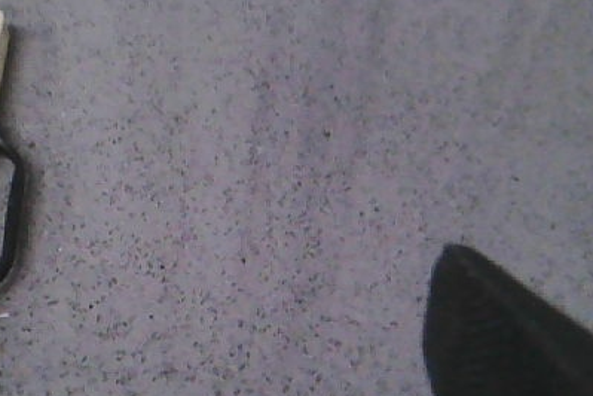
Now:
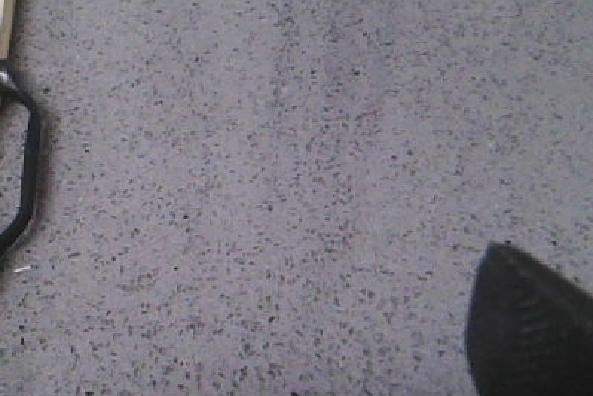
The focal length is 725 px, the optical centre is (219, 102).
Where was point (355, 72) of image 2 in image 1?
[326, 133]
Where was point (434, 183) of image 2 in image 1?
[399, 239]
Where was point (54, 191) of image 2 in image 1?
[35, 241]
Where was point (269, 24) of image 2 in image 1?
[246, 88]
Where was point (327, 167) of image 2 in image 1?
[298, 222]
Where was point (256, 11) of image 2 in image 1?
[234, 75]
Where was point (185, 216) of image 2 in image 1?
[161, 267]
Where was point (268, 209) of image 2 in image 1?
[241, 260]
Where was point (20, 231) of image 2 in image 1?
[0, 278]
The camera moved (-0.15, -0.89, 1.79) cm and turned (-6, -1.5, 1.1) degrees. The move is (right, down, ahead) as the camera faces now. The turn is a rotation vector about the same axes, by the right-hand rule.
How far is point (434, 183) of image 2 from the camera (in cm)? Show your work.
Match in image 1: (399, 239)
Lens distortion: small
Corrected for the turn = (399, 239) rotated by (6, 1.5, -1.1) degrees = (419, 159)
Parallax in y = 159 − 183 = -24 px
Pixels from centre = 159 − 102 = 57 px
Depth = (focal length × move down − pixels from centre × move ahead) ÷ parallax = (725 × (-0.89) − 57 × 1.79) ÷ (-24) = (-645.25 − 102.03) ÷ (-24) = -747.28 ÷ (-24) = 31.1 cm
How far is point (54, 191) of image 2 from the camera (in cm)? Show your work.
Match in image 1: (35, 241)
Lens distortion: small
Corrected for the turn = (35, 241) rotated by (6, 1.5, -1.1) degrees = (60, 166)
Parallax in y = 166 − 191 = -25 px
Pixels from centre = 166 − 102 = 64 px
Depth = (focal length × move down − pixels from centre × move ahead) ÷ parallax = (725 × (-0.89) − 64 × 1.79) ÷ (-25) = (-645.25 − 114.56) ÷ (-25) = -759.81 ÷ (-25) = 30.4 cm
